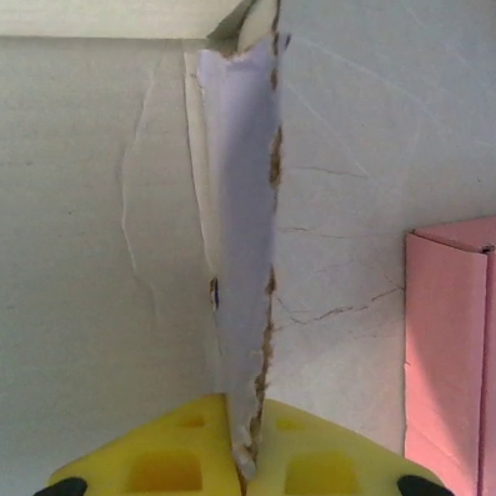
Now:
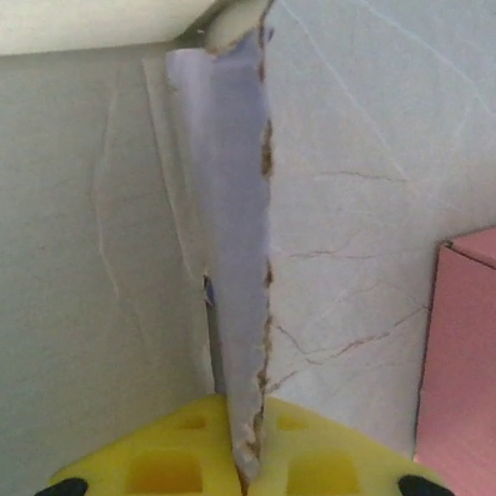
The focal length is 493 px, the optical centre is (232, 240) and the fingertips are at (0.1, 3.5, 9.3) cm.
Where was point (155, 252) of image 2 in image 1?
[173, 233]
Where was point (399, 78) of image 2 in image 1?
[353, 98]
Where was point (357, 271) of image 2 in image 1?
[332, 248]
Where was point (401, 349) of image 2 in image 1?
[381, 323]
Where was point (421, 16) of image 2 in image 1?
[367, 54]
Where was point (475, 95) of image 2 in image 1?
[425, 112]
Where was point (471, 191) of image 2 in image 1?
[433, 190]
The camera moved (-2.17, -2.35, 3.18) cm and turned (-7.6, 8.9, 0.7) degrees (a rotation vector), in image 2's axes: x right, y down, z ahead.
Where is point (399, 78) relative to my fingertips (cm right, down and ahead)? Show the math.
Same point in image 1: (353, 98)
Lens distortion: small
Without the rotation = (353, 98) rotated by (7.6, -8.9, -0.7) degrees = (276, 28)
Shift in x = 276 - 399 = -123 px
Pixels from centre = 276 - 232 = 44 px
Depth = (focal length * move right - pixels from centre * move ahead) / shift = (493 * (-2.17) - 44 * 3.18) / (-123) = (-1069.81 - 139.92) / (-123) = -1209.73 / (-123) = 9.8 cm
Right of the camera = (x - centre x) * depth / focal length = (399 - 232) * 9.8 / 493 = 3.3 cm
Down from the camera = (y - centre y) * depth / focal length = (78 - 240) * 9.8 / 493 = -3.2 cm
Offset = (right, down, depth) - fingertips = (3.3, -3.2, 9.8) - (0.1, 3.5, 9.3) = (3.2, -6.7, 0.5) cm
Between the fingers? no
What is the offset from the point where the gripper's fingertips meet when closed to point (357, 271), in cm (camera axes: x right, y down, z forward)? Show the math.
Same point in image 1: (332, 248)
Lens distortion: small
Without the rotation = (332, 248) rotated by (7.6, -8.9, -0.7) degrees = (254, 182)
Shift in x = 254 - 357 = -103 px
Pixels from centre = 254 - 232 = 22 px
Depth = (focal length * move right - pixels from centre * move ahead) / shift = (493 * (-2.17) - 22 * 3.18) / (-103) = (-1069.81 - 69.96) / (-103) = -1139.77 / (-103) = 11.1 cm
Right of the camera = (x - centre x) * depth / focal length = (357 - 232) * 11.1 / 493 = 2.8 cm
Down from the camera = (y - centre y) * depth / focal length = (271 - 240) * 11.1 / 493 = 0.7 cm
Offset = (right, down, depth) - fingertips = (2.8, 0.7, 11.1) - (0.1, 3.5, 9.3) = (2.7, -2.8, 1.8) cm
Between the fingers? no
